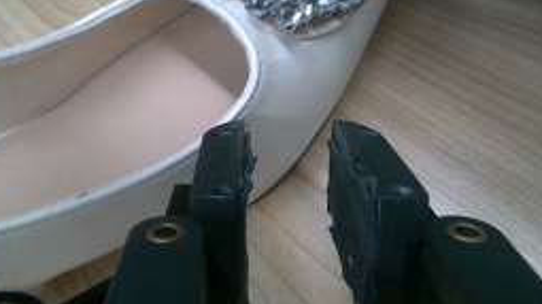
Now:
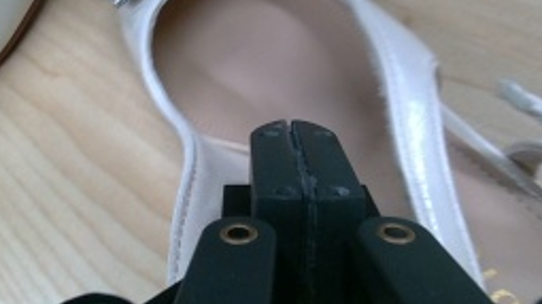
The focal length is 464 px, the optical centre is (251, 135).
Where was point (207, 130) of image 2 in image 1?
out of view
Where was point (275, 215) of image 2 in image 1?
on the gripper
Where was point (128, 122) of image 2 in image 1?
out of view
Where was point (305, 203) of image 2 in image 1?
on the gripper
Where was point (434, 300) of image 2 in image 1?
on the gripper
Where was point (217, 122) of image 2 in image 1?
out of view
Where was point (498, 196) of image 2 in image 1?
out of view
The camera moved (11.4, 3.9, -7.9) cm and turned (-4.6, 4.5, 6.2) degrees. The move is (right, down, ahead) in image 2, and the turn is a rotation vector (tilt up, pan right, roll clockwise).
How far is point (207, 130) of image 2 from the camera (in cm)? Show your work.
Match in image 1: out of view, so can't triangulate
Depth ≈ 17.6 cm
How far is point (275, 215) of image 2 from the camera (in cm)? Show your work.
Match in image 1: it moves with the camera, so can't triangulate
Depth ≈ 7.9 cm
